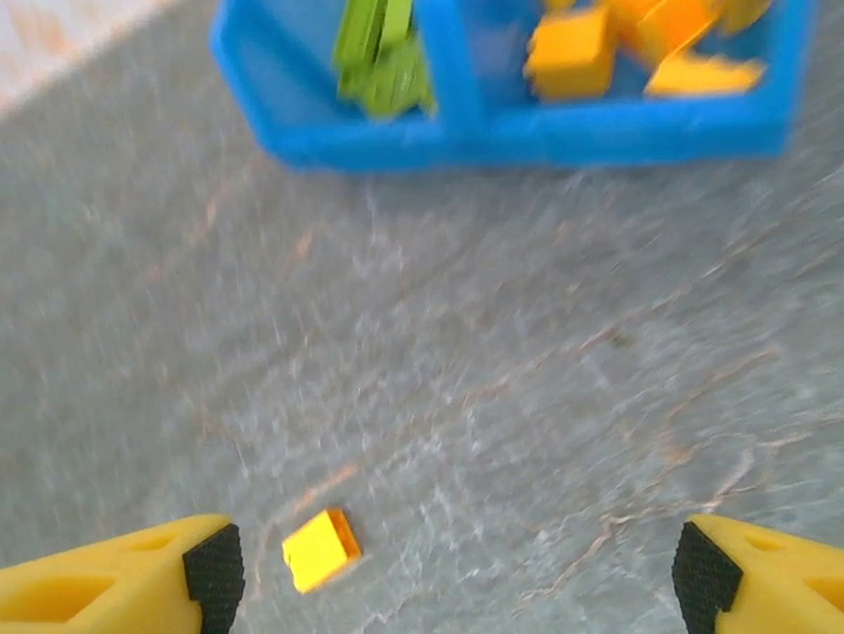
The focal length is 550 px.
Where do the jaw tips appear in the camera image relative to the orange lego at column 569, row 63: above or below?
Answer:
In the camera image, the jaw tips are below the orange lego at column 569, row 63.
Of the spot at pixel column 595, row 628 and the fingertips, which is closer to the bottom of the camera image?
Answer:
The spot at pixel column 595, row 628 is closer to the bottom edge than the fingertips.
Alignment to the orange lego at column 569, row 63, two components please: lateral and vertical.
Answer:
Shift 2.5 inches to the right and 2.9 inches up.
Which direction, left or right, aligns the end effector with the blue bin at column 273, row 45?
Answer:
The blue bin? left.
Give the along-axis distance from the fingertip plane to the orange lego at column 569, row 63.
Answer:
Approximately 10.6 inches.
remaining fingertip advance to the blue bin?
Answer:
It's 12.7 inches.
